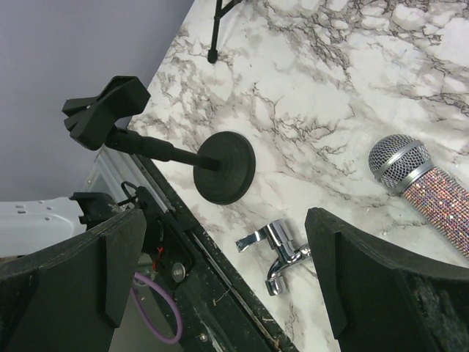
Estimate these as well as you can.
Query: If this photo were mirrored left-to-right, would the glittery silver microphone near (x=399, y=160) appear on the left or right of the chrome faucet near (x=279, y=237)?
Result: Left.
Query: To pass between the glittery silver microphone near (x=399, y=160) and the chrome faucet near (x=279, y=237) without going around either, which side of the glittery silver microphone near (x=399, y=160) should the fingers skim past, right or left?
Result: Left.
